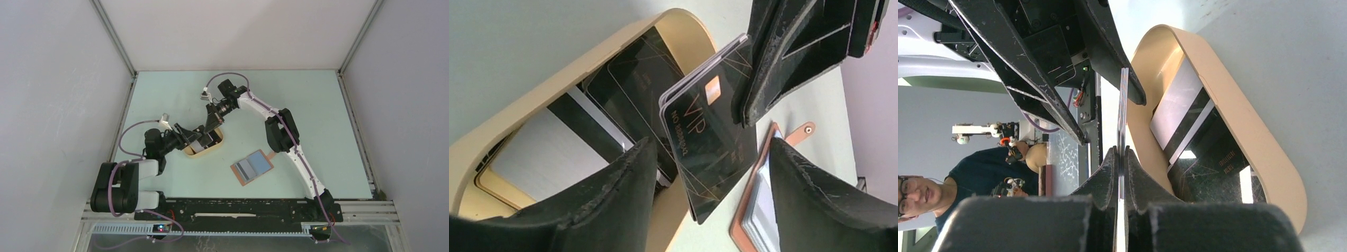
* **lateral correction for the tan tray located at column 455, row 161:** Left by 9.1 centimeters
* **finger-to-black credit card located at column 711, row 140 gap:** 0.2 centimeters
